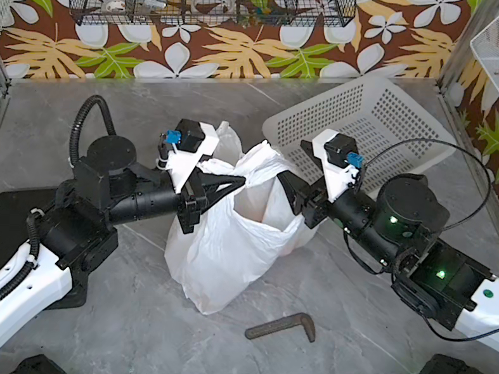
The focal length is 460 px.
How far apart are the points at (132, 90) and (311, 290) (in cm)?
65.2
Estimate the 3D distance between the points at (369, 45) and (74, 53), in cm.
75.8
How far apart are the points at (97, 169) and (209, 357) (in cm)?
48.1
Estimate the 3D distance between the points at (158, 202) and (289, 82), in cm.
74.8
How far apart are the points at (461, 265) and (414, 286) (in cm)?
6.2
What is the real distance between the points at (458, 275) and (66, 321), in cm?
65.6
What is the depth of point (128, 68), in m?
1.248
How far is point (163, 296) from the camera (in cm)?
88.0
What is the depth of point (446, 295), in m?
0.516
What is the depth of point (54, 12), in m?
1.098
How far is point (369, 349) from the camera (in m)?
0.822
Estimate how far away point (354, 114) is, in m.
1.142
